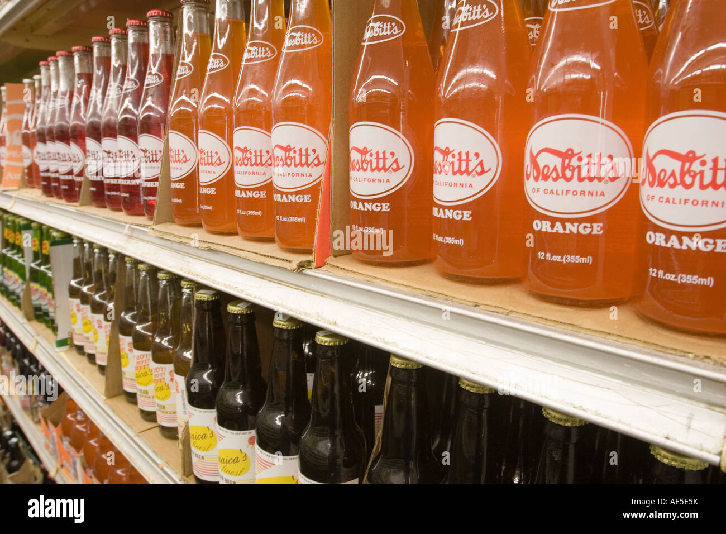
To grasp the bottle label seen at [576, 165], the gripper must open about six centimetres.
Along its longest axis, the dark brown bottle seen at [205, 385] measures twenty centimetres.
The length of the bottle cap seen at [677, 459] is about three centimetres.
